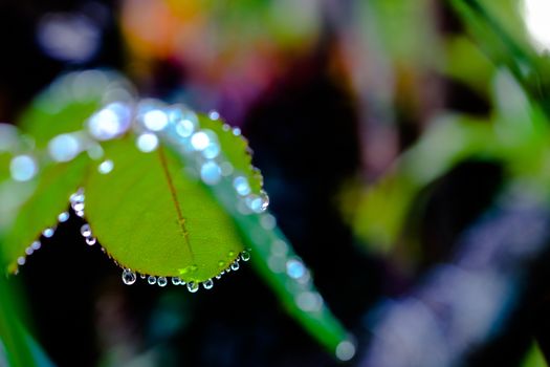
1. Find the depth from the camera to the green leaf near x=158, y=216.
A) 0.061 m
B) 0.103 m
B
